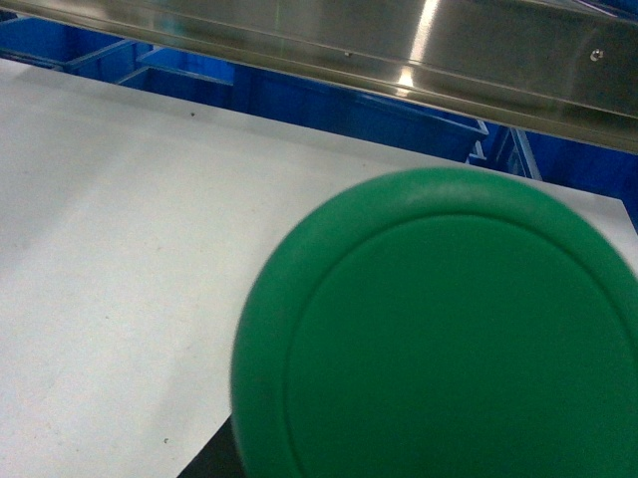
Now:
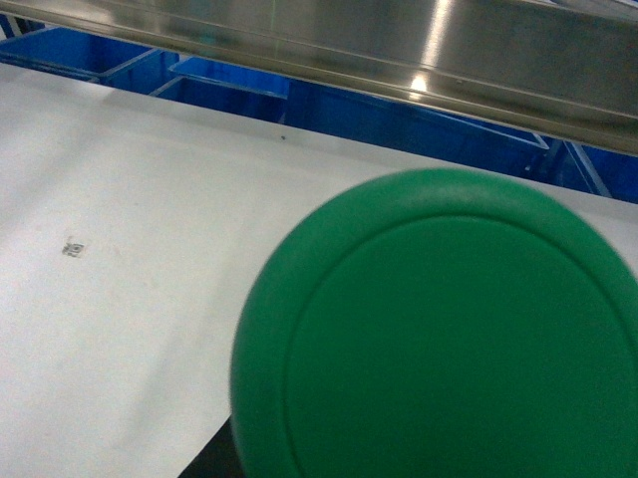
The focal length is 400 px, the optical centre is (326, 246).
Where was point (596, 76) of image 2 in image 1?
[471, 51]
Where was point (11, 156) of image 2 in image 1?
out of view
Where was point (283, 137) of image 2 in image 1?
[199, 115]
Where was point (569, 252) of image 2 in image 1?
on the gripper
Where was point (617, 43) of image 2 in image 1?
[483, 18]
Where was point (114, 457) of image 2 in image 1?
out of view
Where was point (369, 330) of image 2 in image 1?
moved
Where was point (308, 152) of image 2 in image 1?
[220, 129]
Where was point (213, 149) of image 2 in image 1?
[126, 125]
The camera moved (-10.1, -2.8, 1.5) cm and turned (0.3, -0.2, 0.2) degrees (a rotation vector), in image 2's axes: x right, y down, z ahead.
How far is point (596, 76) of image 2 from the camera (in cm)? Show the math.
In image 1: (471, 51)
Lens distortion: small
Without the rotation = (471, 51) rotated by (-0.3, 0.2, -0.2) degrees = (472, 53)
Shift in x = 472 − 596 = -124 px
Pixels from centre = 472 − 326 = 146 px
Depth = (focal length × move right − pixels from centre × move ahead) ÷ shift = (400 × (-10.1) − 146 × 1.5) ÷ (-124) = (-4040 − 219) ÷ (-124) = -4259 ÷ (-124) = 34.3 cm
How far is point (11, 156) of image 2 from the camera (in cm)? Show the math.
In image 1: out of view, so can't triangulate
Depth by eye ≈ 38.0 cm
